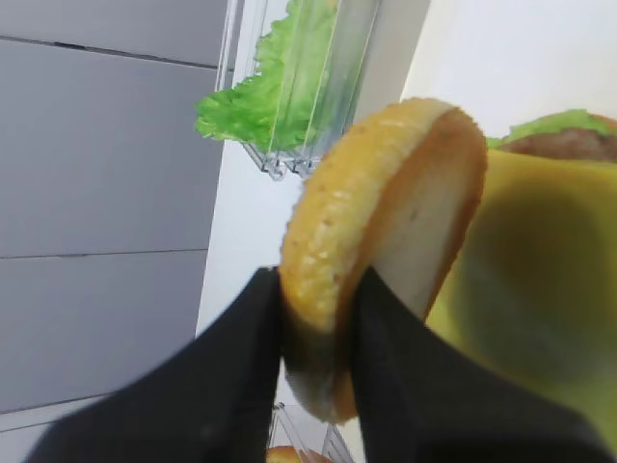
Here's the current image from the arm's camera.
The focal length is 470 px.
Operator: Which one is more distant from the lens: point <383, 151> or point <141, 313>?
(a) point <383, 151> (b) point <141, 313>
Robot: (b) point <141, 313>
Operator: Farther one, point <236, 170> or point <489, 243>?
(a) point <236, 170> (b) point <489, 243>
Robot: (a) point <236, 170>
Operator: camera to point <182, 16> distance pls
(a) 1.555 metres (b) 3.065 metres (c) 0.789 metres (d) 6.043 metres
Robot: (c) 0.789 metres
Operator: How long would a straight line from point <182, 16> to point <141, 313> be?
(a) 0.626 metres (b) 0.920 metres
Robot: (a) 0.626 metres
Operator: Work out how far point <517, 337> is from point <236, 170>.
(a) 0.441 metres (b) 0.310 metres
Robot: (a) 0.441 metres
